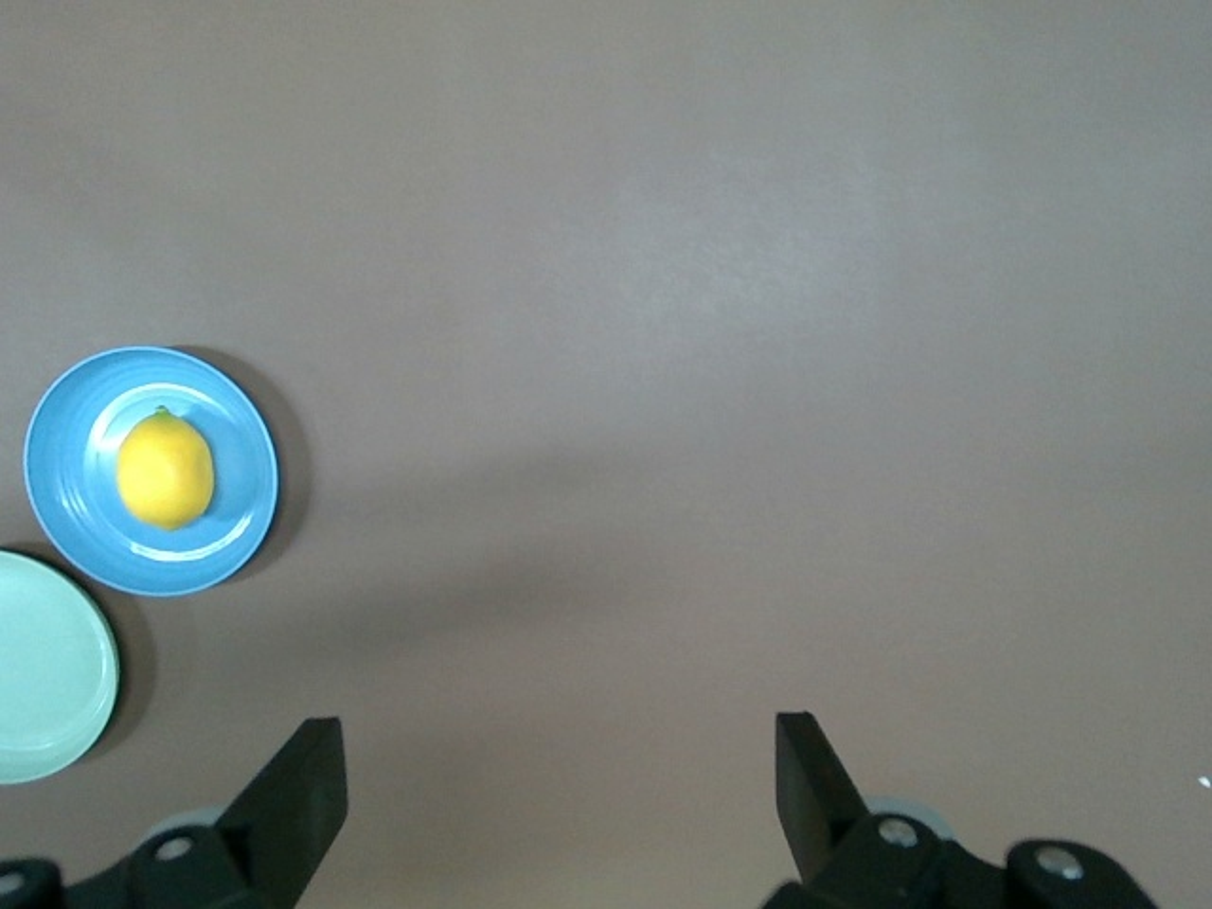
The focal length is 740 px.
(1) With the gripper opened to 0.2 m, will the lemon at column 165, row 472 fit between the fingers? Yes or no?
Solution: Yes.
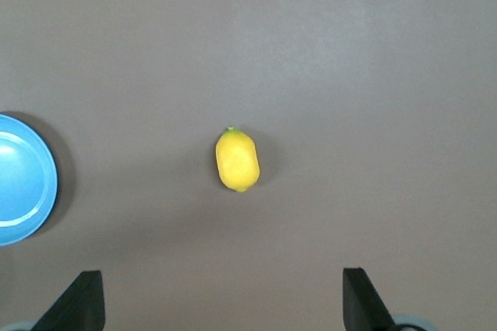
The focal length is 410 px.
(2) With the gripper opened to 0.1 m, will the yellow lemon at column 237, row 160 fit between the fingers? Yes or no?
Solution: Yes.
